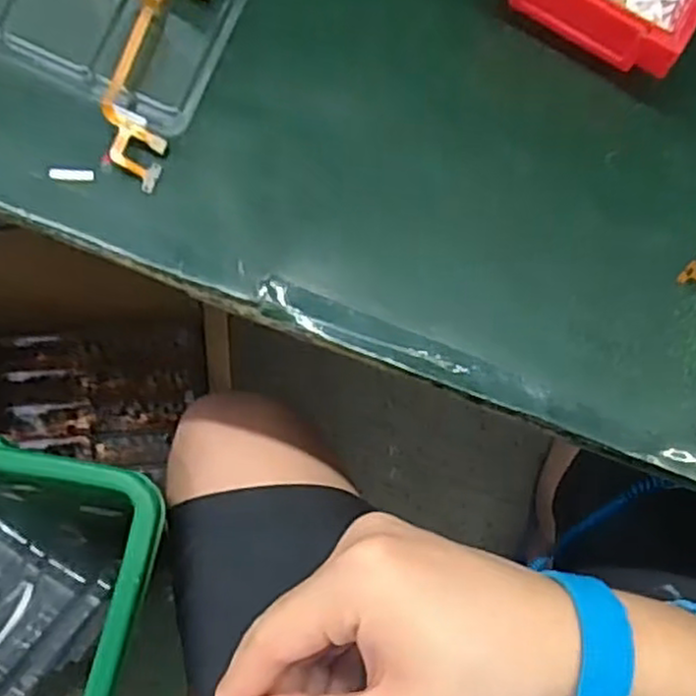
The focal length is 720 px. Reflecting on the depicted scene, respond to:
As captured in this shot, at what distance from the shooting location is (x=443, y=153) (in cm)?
38.4

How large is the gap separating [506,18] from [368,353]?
19.4cm

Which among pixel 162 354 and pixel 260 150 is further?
pixel 162 354

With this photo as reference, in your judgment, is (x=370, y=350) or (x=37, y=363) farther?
(x=37, y=363)

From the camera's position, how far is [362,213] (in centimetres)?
37.1

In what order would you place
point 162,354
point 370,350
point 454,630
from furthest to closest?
1. point 162,354
2. point 370,350
3. point 454,630

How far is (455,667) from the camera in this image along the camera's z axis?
19.6 centimetres

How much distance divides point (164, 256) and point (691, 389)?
262 millimetres

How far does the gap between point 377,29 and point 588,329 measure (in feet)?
0.598

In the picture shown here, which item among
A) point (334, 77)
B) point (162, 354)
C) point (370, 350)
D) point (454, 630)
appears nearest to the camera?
point (454, 630)

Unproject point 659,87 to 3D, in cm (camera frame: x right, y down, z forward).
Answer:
(16.8, -13.6, 39.5)

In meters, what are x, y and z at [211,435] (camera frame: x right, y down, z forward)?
(-0.089, 0.062, 0.503)

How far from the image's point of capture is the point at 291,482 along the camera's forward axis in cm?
49.4

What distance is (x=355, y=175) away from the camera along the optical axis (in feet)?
1.238

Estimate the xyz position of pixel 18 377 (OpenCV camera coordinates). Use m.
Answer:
(-0.391, 0.047, 0.964)

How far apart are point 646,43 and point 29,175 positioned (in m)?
0.297

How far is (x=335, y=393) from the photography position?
1095 millimetres

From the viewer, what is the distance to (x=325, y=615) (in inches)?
8.01

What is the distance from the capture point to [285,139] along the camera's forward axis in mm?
381

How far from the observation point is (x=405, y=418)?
42.37 inches

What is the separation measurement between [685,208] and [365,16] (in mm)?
190

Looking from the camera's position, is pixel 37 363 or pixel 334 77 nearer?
pixel 334 77

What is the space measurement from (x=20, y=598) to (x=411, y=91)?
39.2 cm
